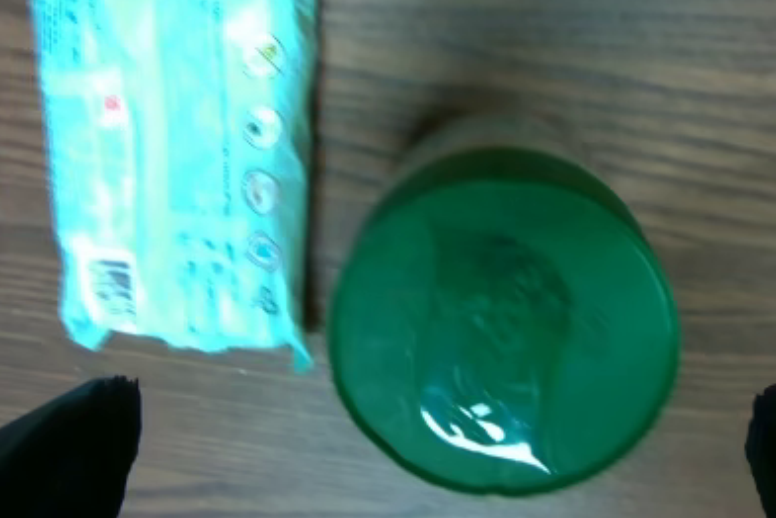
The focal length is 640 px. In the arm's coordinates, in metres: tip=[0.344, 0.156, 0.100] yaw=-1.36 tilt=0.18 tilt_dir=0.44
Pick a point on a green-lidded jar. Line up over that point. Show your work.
Green-lidded jar: pixel (506, 327)
Where the gripper would land: (448, 369)
Offset right in the image ~ 0.010 m
Offset up in the image ~ 0.007 m
Image right, in the arm's axes = (cos(yaw), sin(yaw)) = (cos(-1.36), sin(-1.36)) = (0.209, -0.978)
Image up, in the arm's axes = (-sin(yaw), cos(yaw)) = (0.978, 0.209)
Move = offset right * image right + offset up * image up = 0.010 * (0.209, -0.978) + 0.007 * (0.978, 0.209) = (0.009, -0.008) m
Target = tip + move = (0.344, 0.156) + (0.009, -0.008) = (0.353, 0.148) m
Distance to move = sqrt(0.009**2 + (-0.008)**2) = 0.012 m
Lined up before moving (within 0.02 m)? 0.012 < 0.02, so yes
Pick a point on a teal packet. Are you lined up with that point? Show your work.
Teal packet: pixel (172, 16)
Where the gripper would land: (448, 369)
Offset right in the image ~ -0.075 m
Offset up in the image ~ 0.056 m
Image right, in the arm's axes = (cos(yaw), sin(yaw)) = (cos(-1.36), sin(-1.36)) = (0.209, -0.978)
Image up, in the arm's axes = (-sin(yaw), cos(yaw)) = (0.978, 0.209)
Move = offset right * image right + offset up * image up = -0.075 * (0.209, -0.978) + 0.056 * (0.978, 0.209) = (0.039, 0.085) m
Target = tip + move = (0.344, 0.156) + (0.039, 0.085) = (0.383, 0.241) m
Distance to move = sqrt(0.039**2 + 0.085**2) = 0.094 m
Lined up (within 0.02 m)? 0.094 >= 0.02, so no
